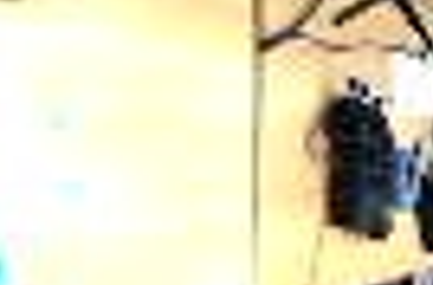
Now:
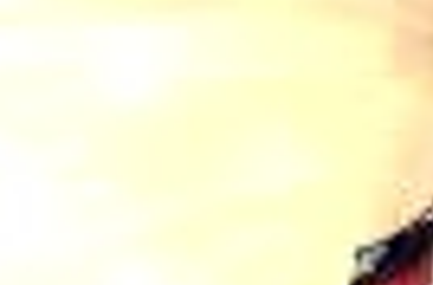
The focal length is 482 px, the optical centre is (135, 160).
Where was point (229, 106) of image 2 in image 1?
[176, 236]
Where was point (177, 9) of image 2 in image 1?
[156, 202]
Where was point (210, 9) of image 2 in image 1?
[167, 201]
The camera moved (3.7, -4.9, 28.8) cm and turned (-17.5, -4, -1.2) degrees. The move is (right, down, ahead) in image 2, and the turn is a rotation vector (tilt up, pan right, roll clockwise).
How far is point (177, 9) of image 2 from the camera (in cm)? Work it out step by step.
Same point in image 1: (156, 202)
Lens distortion: small
Corrected for the turn = (156, 202) rotated by (17.5, 4, 1.2) degrees = (192, 54)
Parallax in y = 54 - 9 = 45 px
Pixels from centre = 54 - 160 = -106 px
Depth = (focal length × move down - pixels from centre × move ahead) / parallax = (482 × (-4.9) - (-106) × 28.8) / 45 = (-2361.8 - (-3052.8)) / 45 = 691 / 45 = 15.4 cm
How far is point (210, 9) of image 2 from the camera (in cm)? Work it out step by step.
Same point in image 1: (167, 201)
Lens distortion: small
Corrected for the turn = (167, 201) rotated by (17.5, 4, 1.2) degrees = (203, 53)
Parallax in y = 53 - 9 = 44 px
Pixels from centre = 53 - 160 = -107 px
Depth = (focal length × move down - pixels from centre × move ahead) / parallax = (482 × (-4.9) - (-107) × 28.8) / 44 = (-2361.8 - (-3081.6)) / 44 = 719.8 / 44 = 16.4 cm
